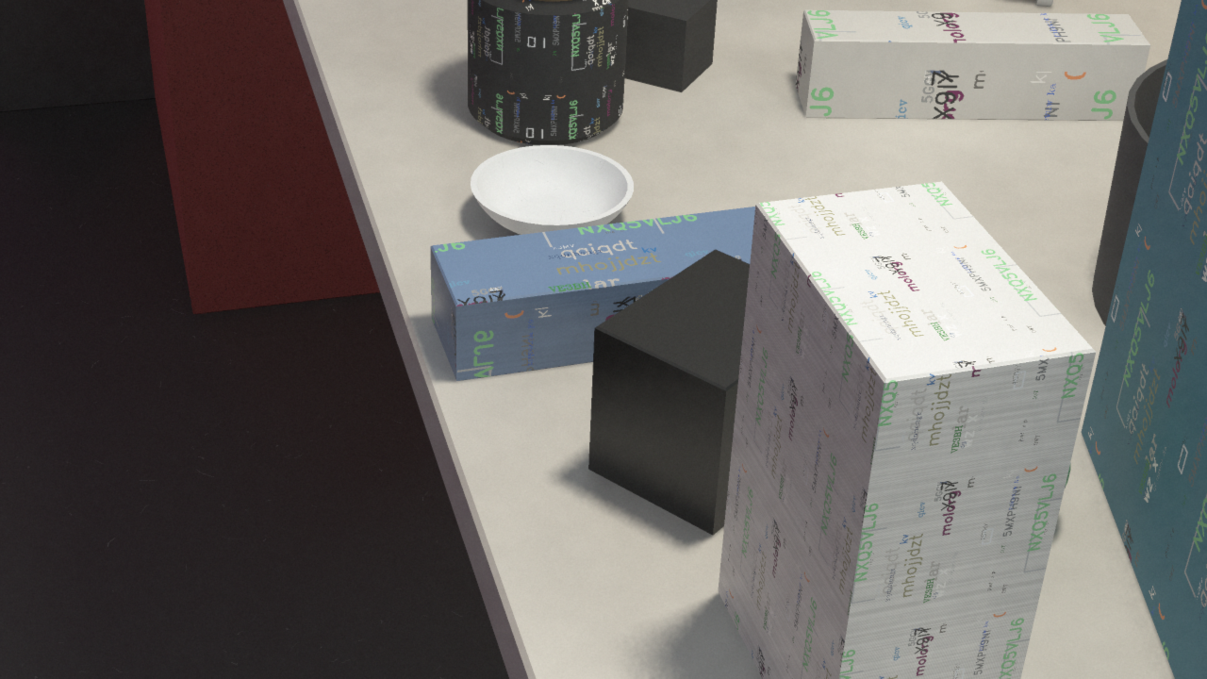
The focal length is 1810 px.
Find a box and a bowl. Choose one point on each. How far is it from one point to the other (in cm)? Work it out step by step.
Box: at (967, 65), depth ≈ 96.1 cm
Bowl: at (551, 189), depth ≈ 89.0 cm
Offset in the image plane ≈ 23.1 cm
Depth offset = 96.1 − 89.0 = 7.1 cm
Total distance = √(offset in the image plane² + depth offset²) = √(23.1² + 7.1²) = 24.2 cm
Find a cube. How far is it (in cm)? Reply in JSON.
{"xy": [669, 41], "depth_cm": 98.1}
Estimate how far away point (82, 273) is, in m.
2.492
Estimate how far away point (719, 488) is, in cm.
67.1
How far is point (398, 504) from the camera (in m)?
2.107
